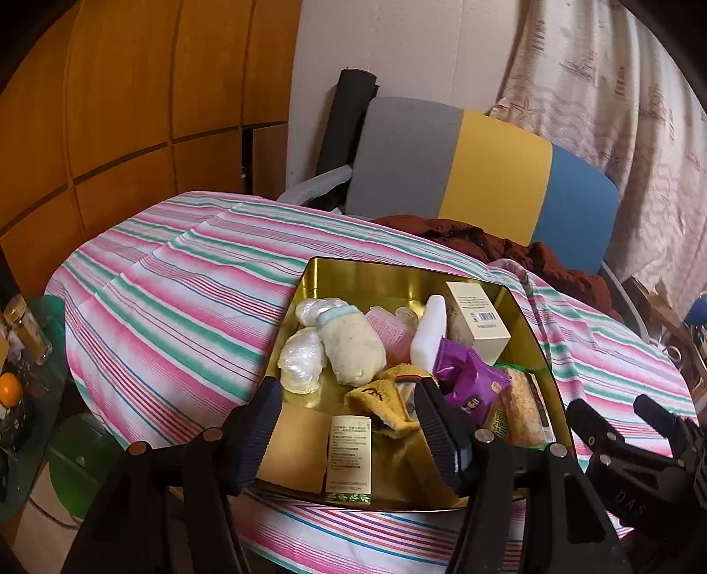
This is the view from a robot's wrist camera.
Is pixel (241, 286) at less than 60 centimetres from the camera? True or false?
true
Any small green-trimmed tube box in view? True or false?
true
